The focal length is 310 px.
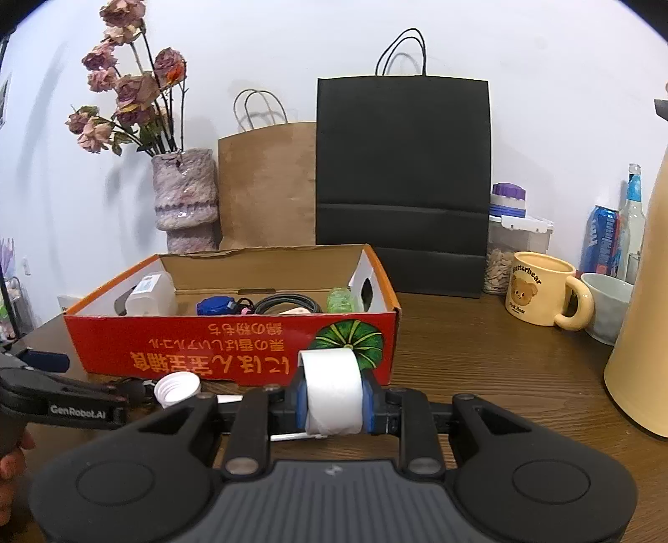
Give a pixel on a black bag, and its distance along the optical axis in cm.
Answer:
(403,184), 40.7 cm

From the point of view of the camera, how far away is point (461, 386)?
0.25 meters

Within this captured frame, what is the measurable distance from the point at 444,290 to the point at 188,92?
666 millimetres

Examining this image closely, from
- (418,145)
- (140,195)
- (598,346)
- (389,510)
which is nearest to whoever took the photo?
(389,510)

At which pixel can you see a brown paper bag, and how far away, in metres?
(267, 184), 0.497 metres

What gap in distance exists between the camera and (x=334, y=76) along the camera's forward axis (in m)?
0.46

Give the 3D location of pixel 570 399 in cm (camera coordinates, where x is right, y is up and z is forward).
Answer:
(21.5, -9.0, 21.3)

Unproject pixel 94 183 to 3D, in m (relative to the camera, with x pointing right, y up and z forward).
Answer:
(-0.718, 0.350, 0.668)

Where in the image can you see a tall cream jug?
[643,334]

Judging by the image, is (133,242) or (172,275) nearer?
(172,275)

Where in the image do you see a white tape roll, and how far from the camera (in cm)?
(332, 384), 11.7 cm

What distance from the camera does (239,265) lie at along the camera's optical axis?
17.55 inches

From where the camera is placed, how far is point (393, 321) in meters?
0.23

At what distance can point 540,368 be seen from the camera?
0.26m

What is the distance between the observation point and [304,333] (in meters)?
0.23

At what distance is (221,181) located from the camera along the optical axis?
1.766 ft

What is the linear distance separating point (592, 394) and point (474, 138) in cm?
34.8

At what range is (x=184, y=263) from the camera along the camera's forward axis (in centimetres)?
44.0

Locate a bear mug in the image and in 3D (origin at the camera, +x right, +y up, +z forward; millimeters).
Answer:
(543, 293), at (262, 11, 328)

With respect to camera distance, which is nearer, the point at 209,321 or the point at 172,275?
the point at 209,321

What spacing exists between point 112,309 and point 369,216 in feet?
1.21

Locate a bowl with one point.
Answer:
[610,305]

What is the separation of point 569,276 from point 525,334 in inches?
3.85
